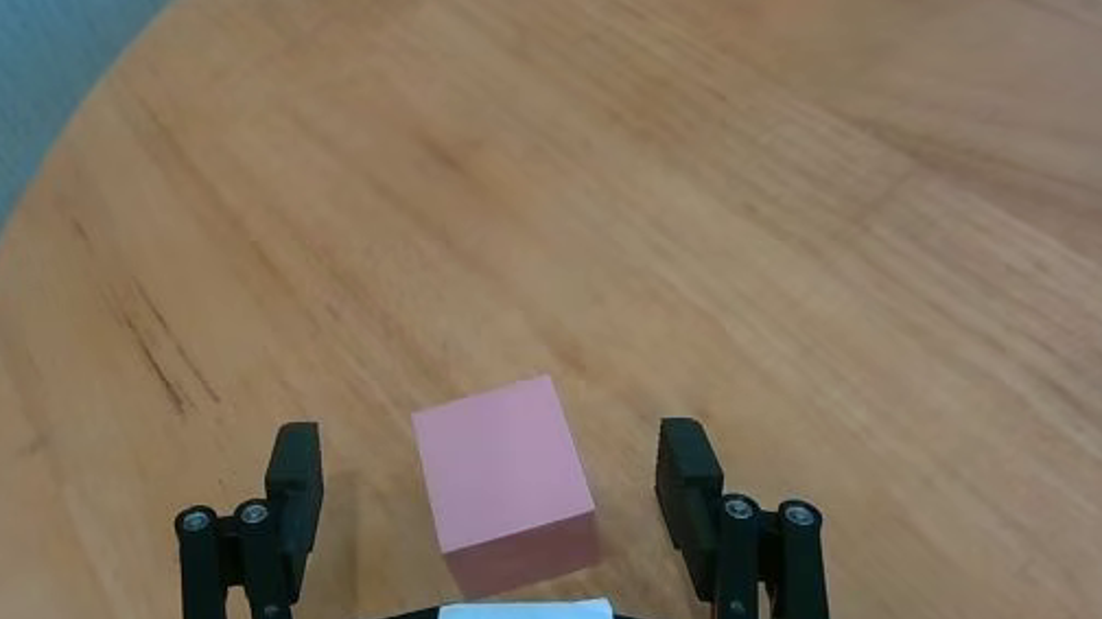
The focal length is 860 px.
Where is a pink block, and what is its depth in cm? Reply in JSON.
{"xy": [506, 484], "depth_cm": 16.3}
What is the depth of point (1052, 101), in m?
0.235
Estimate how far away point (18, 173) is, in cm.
46.2
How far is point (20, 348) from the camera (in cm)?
24.6
